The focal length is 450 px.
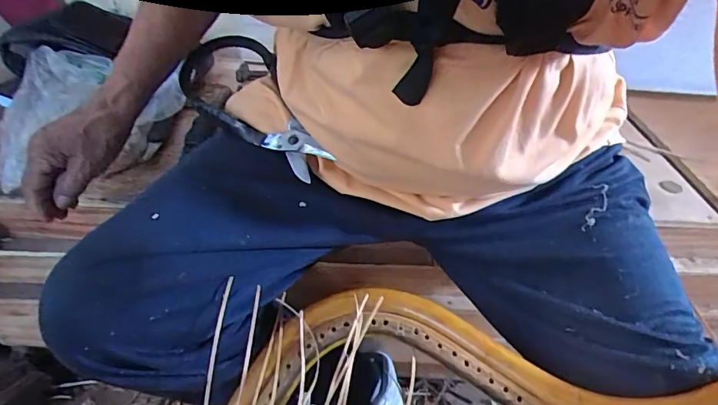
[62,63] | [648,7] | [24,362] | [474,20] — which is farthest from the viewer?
[24,362]

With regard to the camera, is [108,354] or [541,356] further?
[541,356]

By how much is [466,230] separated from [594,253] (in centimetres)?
11.7

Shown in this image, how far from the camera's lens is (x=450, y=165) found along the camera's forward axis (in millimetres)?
336

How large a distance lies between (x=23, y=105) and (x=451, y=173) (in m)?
0.53

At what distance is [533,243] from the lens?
42.6 cm

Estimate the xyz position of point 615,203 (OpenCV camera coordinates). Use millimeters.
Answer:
(242, 1, 424)

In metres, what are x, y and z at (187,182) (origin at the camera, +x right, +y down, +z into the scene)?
(-0.148, -0.017, 0.385)

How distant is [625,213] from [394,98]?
25.9 cm

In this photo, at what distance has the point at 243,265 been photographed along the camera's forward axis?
0.39 metres

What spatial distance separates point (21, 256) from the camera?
21.70 inches

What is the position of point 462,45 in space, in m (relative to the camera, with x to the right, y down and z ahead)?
(0.070, -0.105, 0.302)

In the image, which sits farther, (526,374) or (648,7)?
(526,374)

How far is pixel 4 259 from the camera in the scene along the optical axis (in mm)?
538

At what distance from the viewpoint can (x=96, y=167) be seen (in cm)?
42.1

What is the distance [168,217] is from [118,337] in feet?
0.32

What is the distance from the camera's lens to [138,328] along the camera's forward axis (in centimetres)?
33.6

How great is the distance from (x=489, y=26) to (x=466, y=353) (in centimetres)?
27.7

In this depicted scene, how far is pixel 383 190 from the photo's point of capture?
0.41 meters

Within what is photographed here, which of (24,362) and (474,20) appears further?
(24,362)

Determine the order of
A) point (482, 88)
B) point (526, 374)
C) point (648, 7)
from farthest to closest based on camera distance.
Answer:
point (526, 374) > point (482, 88) > point (648, 7)

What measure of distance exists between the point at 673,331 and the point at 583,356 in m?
0.08

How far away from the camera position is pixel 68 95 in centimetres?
52.2
